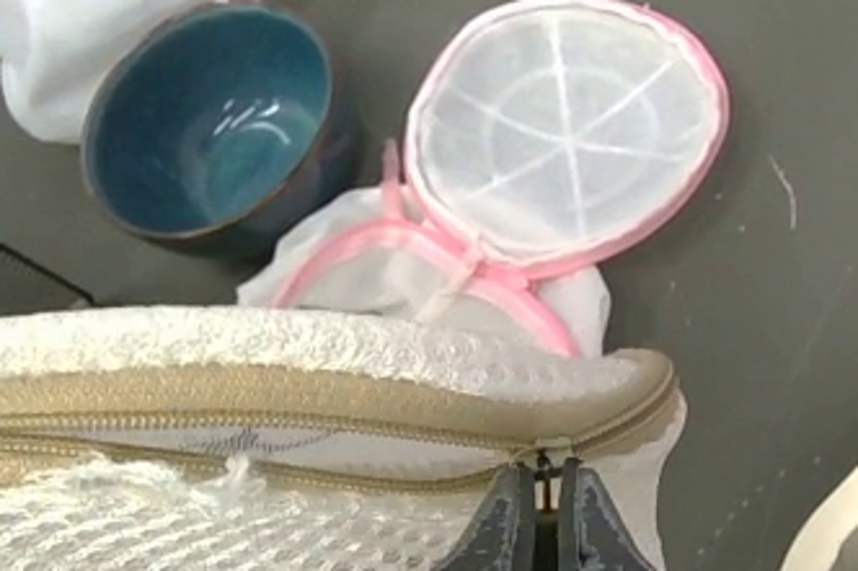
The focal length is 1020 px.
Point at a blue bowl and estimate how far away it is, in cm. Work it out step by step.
Location: (220, 130)
Endpoints: (113, 217), (324, 50)
Apparent size = √((324 - 113)² + (217 - 50)²) = 269 px
Actual size ≈ 13.4 cm
Depth = focal length · actual size / apparent size = 1020 · 13.4 / 269 = 50.8 cm
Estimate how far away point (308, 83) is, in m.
0.536
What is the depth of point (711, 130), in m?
0.480
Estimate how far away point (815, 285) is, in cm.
46.4
